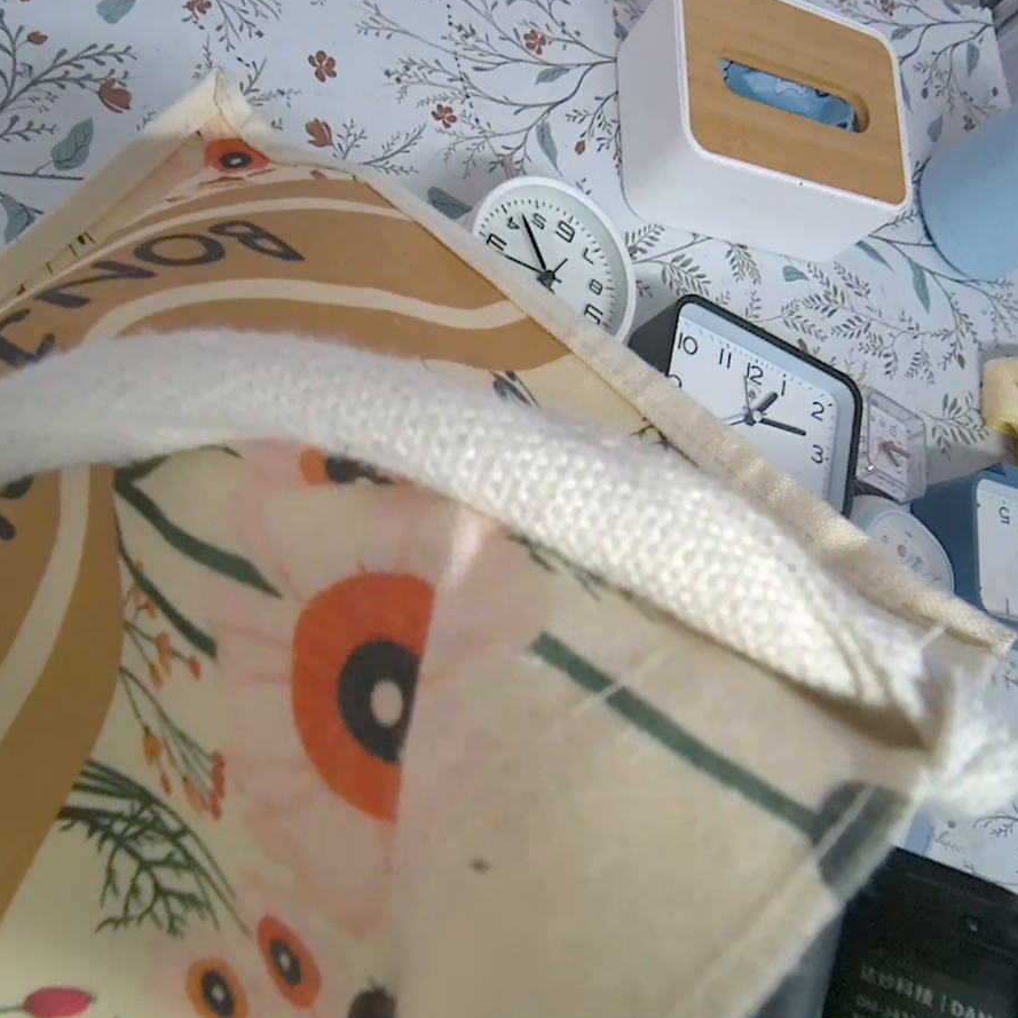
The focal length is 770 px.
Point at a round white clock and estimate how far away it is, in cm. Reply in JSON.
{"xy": [538, 220], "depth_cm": 41.3}
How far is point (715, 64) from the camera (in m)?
0.444
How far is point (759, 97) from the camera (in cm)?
45.5
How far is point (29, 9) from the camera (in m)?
0.376
